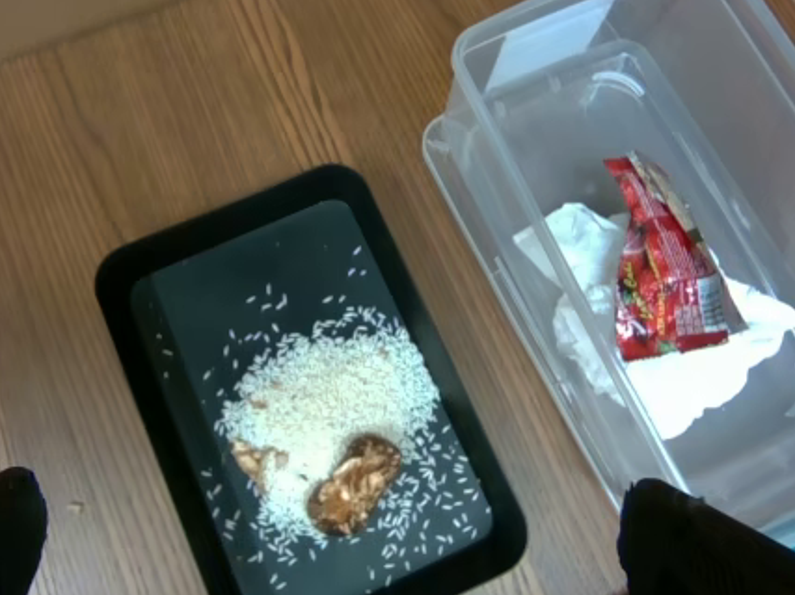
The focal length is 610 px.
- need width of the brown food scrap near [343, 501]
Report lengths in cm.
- Roughly 3.4 cm.
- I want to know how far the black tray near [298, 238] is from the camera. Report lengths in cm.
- That's 42.3 cm.
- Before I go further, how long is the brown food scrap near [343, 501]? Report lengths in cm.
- Probably 6.9 cm.
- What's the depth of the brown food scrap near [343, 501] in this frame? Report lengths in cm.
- Looks like 38.0 cm.
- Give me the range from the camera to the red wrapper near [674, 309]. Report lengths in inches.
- Roughly 14.2 in from the viewpoint.
